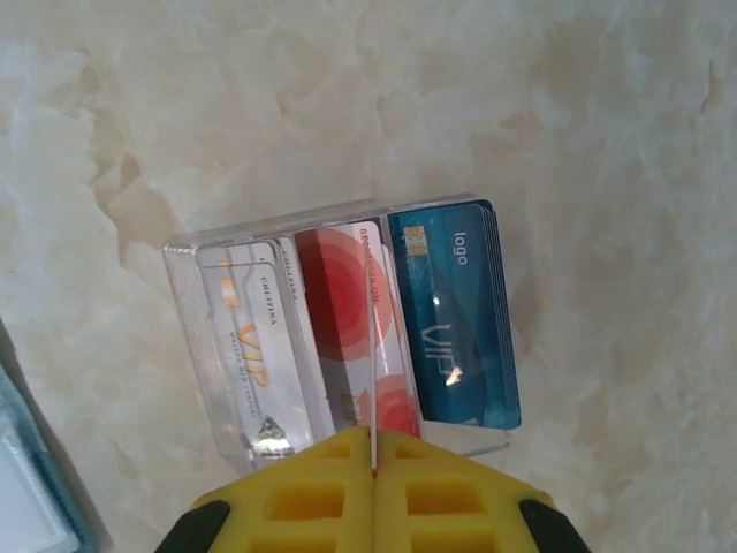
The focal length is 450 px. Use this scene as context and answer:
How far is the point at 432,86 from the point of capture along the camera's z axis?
21.4 cm

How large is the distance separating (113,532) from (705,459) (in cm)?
35.5

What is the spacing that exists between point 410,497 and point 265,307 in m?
0.109

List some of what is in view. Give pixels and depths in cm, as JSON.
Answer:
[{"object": "red-and-white card", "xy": [334, 323], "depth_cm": 16.9}, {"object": "pale card", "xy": [248, 346], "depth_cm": 17.7}, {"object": "blue card", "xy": [455, 323], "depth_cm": 16.8}]

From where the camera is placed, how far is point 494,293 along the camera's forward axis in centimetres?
16.0

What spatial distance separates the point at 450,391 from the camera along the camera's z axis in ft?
0.576

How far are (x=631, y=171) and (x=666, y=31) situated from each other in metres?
0.075

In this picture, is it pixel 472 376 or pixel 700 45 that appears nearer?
pixel 472 376

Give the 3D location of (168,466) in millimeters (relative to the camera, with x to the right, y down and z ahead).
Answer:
(-93, 86, 209)

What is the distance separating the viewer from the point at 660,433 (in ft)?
0.936

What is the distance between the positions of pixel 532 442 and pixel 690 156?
0.188 m

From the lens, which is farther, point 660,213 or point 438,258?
point 660,213

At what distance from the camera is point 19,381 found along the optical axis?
187mm

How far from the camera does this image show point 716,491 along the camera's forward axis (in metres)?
0.307

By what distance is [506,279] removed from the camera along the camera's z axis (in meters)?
0.239

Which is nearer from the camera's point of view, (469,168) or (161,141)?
(161,141)

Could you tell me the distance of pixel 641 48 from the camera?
0.784ft

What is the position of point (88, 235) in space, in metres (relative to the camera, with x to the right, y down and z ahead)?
(-0.117, -0.019, 0.186)
